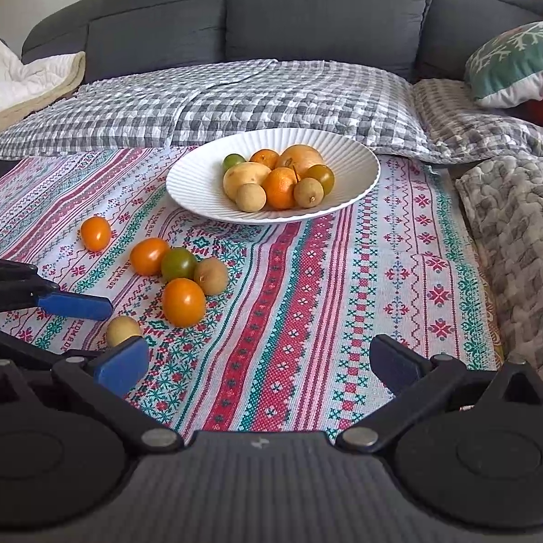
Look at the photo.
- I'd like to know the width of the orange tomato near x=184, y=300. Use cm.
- Approx. 3.0 cm.
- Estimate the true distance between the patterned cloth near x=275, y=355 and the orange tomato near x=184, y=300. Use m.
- Approx. 0.070 m.
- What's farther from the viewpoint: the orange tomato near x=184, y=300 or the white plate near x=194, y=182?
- The white plate.
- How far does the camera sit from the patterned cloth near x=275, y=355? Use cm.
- Approx. 20.3 cm.
